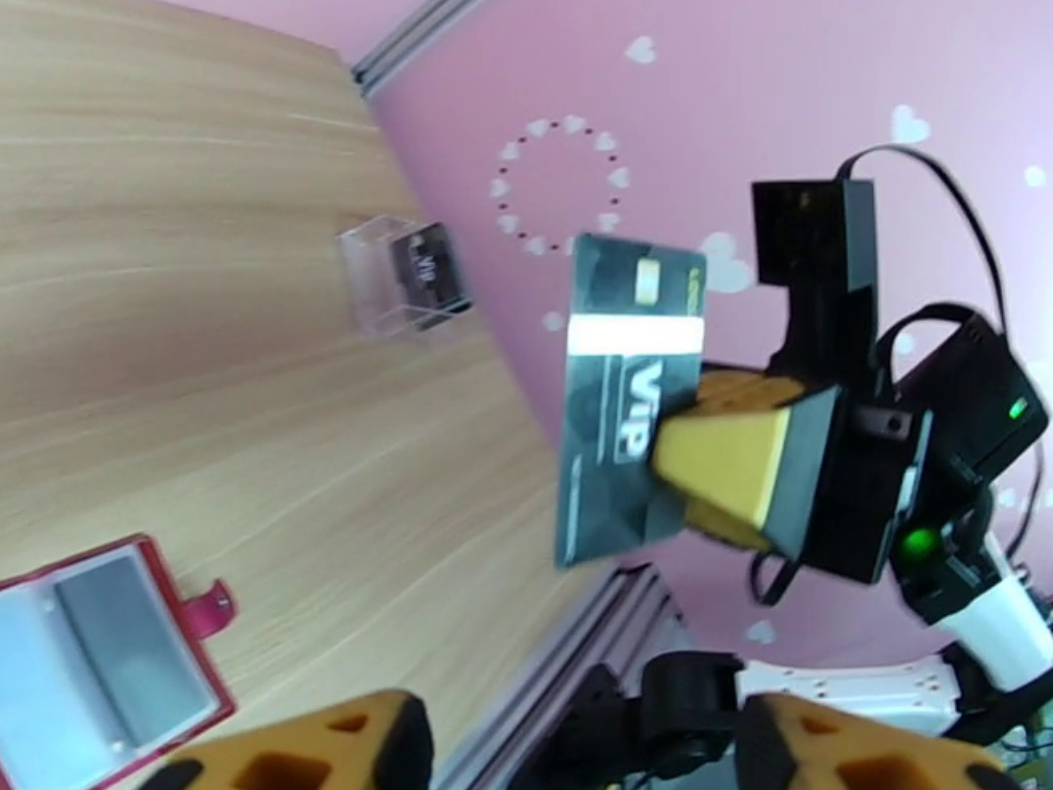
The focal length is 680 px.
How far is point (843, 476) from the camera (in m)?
0.224
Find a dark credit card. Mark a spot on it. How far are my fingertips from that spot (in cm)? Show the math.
Where the fingertips would meet: pixel (589, 722), depth ≈ 9.0 cm
Dark credit card: pixel (635, 332), depth ≈ 17.7 cm
Ahead = object depth - fingertip depth = 17.7 - 9.0 = 8.7 cm
Right of the fingertips ≈ 1.4 cm
Down from the fingertips ≈ -6.4 cm
Total distance = √(ahead² + right² + down²) = √(8.7² + 1.4² + (-6.4)²) = 10.9 cm
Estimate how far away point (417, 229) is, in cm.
60.3
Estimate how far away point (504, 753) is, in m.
0.438
